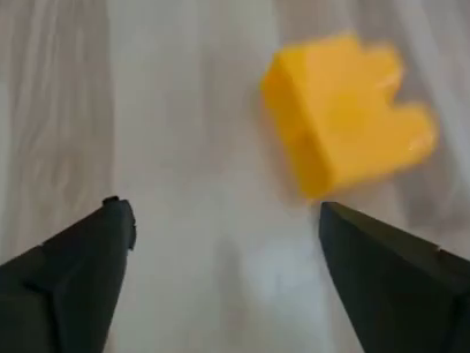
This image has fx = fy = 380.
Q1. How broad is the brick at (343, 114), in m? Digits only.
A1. 0.060

